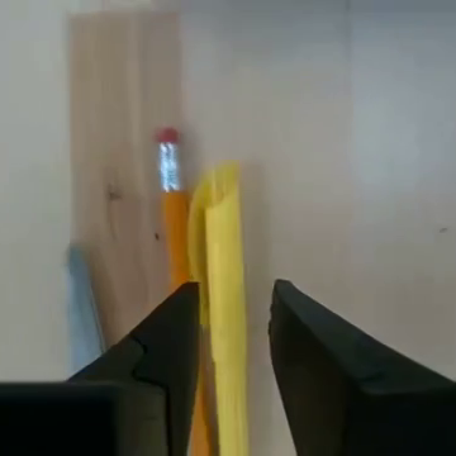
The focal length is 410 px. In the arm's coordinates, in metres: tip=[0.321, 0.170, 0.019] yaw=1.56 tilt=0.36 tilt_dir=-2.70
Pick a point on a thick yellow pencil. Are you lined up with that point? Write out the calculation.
Thick yellow pencil: at (223, 291)
Going straight down, the gripper lands at: (235, 290)
Offset right in the image: about -0.004 m
Offset up in the image: about -0.001 m
Image right, in the arm's axes = (cos(yaw), sin(yaw)) = (cos(1.56), sin(1.56)) = (0.011, 1.000)
Image up, in the arm's axes = (-sin(yaw), cos(yaw)) = (-1.000, 0.011)
Move = offset right * image right + offset up * image up = -0.004 * (0.011, 1.000) + (-0.001) * (-1.000, 0.011) = (0.001, -0.004) m
Goal = tip + move = (0.321, 0.170) + (0.001, -0.004) = (0.322, 0.166) m
Length of the move = sqrt(0.001^2 + (-0.004)^2) = 0.004 m
Lined up (within 0.02 m)? 0.004 < 0.02, so yes
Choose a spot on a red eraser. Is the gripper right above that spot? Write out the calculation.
Red eraser: at (167, 136)
Going straight down, the gripper lands at: (235, 290)
Offset right in the image: about -0.023 m
Offset up in the image: about 0.047 m
Image right, in the arm's axes = (cos(yaw), sin(yaw)) = (cos(1.56), sin(1.56)) = (0.011, 1.000)
Image up, in the arm's axes = (-sin(yaw), cos(yaw)) = (-1.000, 0.011)
Move = offset right * image right + offset up * image up = -0.023 * (0.011, 1.000) + 0.047 * (-1.000, 0.011) = (-0.047, -0.022) m
Goal = tip + move = (0.321, 0.170) + (-0.047, -0.022) = (0.274, 0.148) m
Length of the move = sqrt((-0.047)^2 + (-0.022)^2) = 0.052 m
Lined up (within 0.02 m)? 0.052 >= 0.02, so no
